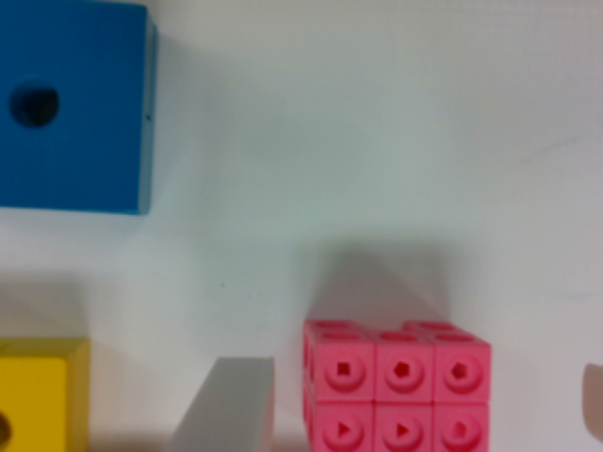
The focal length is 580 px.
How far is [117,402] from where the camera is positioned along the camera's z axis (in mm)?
222

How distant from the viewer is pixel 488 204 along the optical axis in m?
0.23

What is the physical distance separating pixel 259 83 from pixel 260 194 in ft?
0.14

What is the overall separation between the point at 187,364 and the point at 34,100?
0.11 meters

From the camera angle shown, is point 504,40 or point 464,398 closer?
point 464,398

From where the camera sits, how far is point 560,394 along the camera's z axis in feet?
0.78

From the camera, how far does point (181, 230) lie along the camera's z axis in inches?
8.80

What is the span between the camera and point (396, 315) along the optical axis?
232 millimetres

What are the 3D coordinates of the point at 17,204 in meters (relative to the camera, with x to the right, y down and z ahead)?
(-0.093, -0.007, 0.191)

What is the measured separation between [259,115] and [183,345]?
9.4cm

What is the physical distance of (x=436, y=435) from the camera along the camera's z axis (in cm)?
19.3

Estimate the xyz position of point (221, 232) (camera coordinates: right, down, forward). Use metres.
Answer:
(-0.032, 0.003, 0.225)

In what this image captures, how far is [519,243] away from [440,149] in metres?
0.05

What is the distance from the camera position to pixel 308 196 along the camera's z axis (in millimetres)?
228

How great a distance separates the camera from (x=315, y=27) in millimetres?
227

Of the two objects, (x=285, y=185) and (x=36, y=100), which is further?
(x=285, y=185)

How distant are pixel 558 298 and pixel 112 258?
0.18 m

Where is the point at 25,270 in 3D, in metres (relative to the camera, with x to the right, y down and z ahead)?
(-0.104, 0.017, 0.218)

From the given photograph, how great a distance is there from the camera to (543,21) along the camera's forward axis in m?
0.24

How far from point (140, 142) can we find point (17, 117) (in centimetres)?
4.0

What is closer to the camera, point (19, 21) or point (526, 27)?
point (19, 21)
